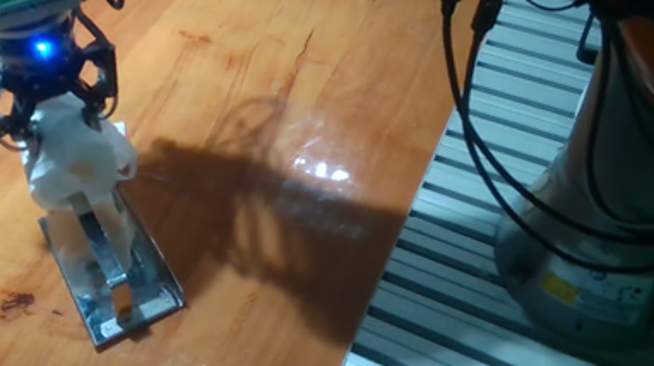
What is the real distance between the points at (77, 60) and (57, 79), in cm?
2.7
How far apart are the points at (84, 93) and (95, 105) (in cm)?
2.5
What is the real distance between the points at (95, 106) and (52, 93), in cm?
5.0
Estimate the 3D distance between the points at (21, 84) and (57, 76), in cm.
3.5
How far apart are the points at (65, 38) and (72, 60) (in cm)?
4.2
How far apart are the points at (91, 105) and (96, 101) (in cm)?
0.6
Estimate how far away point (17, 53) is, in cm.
70.8
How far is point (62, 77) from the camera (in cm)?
76.3
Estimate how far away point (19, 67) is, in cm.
72.0
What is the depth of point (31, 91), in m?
0.757
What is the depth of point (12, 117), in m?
0.796
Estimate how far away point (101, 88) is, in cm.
81.6
